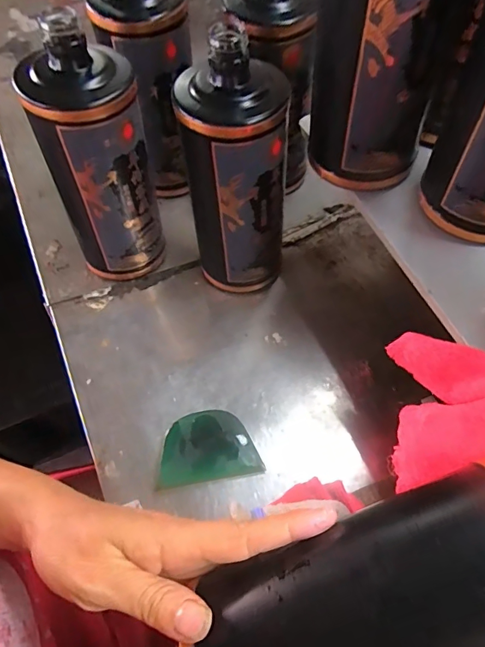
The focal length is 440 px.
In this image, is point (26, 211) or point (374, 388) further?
point (26, 211)

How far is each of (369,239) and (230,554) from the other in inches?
14.39

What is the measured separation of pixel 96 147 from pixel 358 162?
18.3cm

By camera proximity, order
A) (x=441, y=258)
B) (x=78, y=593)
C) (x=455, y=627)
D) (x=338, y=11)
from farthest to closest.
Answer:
(x=441, y=258) > (x=338, y=11) > (x=78, y=593) > (x=455, y=627)

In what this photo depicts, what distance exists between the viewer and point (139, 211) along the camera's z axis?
1.275ft

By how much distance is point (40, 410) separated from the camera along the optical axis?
711 mm

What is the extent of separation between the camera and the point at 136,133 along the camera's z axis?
0.346 m

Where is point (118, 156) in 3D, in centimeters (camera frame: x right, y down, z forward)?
(-9.0, -11.8, 34.5)

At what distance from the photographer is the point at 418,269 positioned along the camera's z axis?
0.942 ft

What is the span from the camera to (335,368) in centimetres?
37.8

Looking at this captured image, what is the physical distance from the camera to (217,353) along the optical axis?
38.9 cm

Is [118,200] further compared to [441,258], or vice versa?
[118,200]

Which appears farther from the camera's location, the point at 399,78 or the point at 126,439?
the point at 126,439

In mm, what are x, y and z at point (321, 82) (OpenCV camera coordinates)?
(49, -142, 286)

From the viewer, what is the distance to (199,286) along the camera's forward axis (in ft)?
1.435

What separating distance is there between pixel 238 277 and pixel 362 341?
0.127m

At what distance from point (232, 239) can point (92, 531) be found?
0.824 feet

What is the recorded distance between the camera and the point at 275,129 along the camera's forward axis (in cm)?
31.3

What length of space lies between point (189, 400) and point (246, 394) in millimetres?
49

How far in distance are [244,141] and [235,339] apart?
16.1 cm

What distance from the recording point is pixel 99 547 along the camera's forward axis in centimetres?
19.3

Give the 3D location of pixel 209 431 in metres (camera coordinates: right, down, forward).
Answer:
(-0.026, 0.089, 0.340)

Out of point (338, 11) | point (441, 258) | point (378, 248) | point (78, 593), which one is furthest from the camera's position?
point (378, 248)
